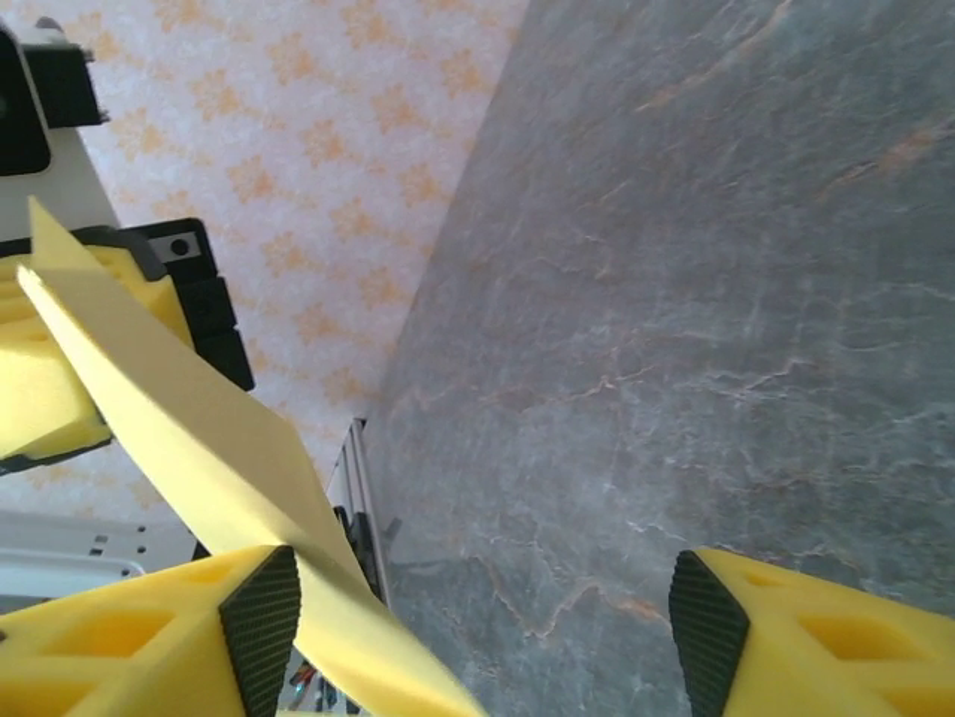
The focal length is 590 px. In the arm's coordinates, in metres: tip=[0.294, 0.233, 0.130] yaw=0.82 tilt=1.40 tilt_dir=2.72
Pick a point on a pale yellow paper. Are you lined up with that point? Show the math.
Pale yellow paper: pixel (170, 424)
Going straight down, the gripper lands at: (931, 667)
Error right in the picture ≈ -0.011 m
Error up in the picture ≈ 0.017 m
Picture right, in the arm's axes = (cos(yaw), sin(yaw)) = (cos(0.82), sin(0.82)) = (0.682, 0.731)
Picture up, in the arm's axes = (-sin(yaw), cos(yaw)) = (-0.731, 0.682)
Move = error right × picture right + error up × picture up = -0.011 × (0.682, 0.731) + 0.017 × (-0.731, 0.682) = (-0.020, 0.004) m
Goal = tip + move = (0.294, 0.233) + (-0.020, 0.004) = (0.274, 0.237) m
Distance to move = √((-0.020)² + 0.004²) = 0.02040 m
Lined up (within 0.02 m)? 0.02040 ≥ 0.02, so no
